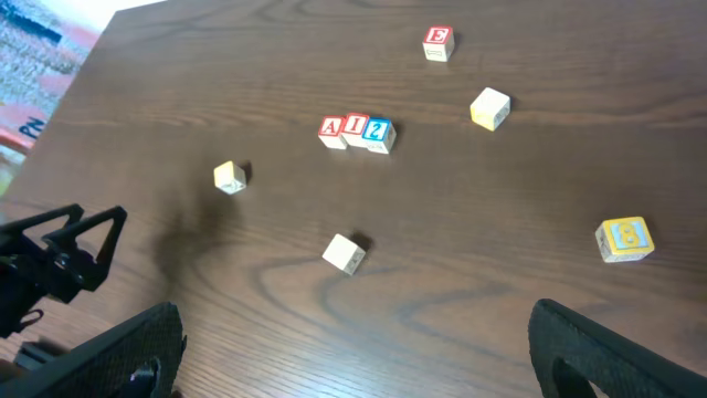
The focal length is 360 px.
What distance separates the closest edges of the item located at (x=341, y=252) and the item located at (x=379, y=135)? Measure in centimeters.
12
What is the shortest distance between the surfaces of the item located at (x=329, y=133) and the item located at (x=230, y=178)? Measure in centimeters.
13
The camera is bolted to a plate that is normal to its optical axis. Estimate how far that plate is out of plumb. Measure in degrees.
59
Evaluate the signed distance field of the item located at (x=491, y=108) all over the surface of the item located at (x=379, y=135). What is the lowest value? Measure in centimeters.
9
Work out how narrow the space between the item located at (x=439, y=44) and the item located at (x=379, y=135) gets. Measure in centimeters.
11
